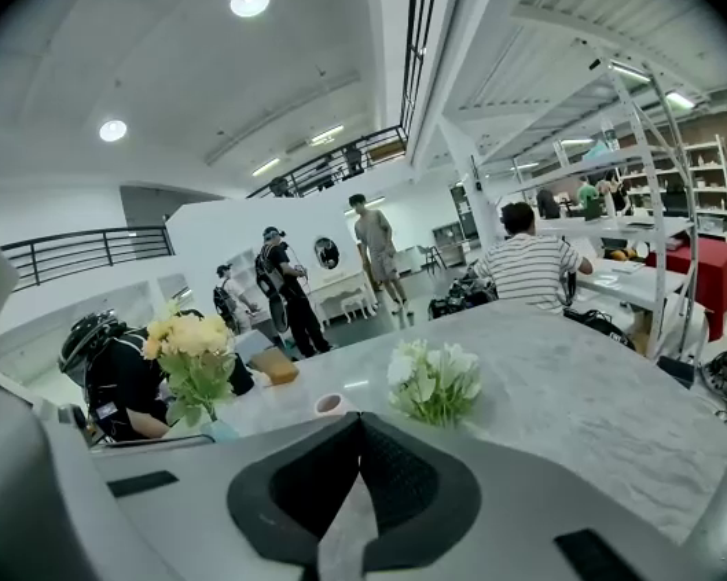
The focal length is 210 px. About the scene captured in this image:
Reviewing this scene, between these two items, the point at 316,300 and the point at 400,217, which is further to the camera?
the point at 400,217

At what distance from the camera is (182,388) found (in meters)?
0.224

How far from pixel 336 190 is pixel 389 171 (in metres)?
1.314

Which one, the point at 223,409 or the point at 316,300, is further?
the point at 316,300

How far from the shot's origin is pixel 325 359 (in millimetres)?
629

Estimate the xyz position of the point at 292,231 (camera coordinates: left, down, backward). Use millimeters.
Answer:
(1267, -1071, -3572)

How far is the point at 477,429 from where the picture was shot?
0.223 metres

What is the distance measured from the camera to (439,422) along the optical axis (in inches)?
9.69

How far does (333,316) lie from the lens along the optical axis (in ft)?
11.343

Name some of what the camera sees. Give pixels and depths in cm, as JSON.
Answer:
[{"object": "white flowers", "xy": [434, 378], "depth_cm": 24.9}, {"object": "pink vase", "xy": [327, 405], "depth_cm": 20.8}]

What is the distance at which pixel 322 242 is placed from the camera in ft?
11.782

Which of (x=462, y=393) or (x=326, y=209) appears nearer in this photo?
(x=462, y=393)

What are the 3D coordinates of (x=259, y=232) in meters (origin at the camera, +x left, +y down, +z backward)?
(1.909, -1.092, -3.560)

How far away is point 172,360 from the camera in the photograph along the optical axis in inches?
9.31

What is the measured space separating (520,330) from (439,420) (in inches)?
11.72

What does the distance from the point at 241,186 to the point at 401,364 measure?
21.247 ft

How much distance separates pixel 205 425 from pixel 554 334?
645 mm

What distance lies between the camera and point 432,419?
24.0cm
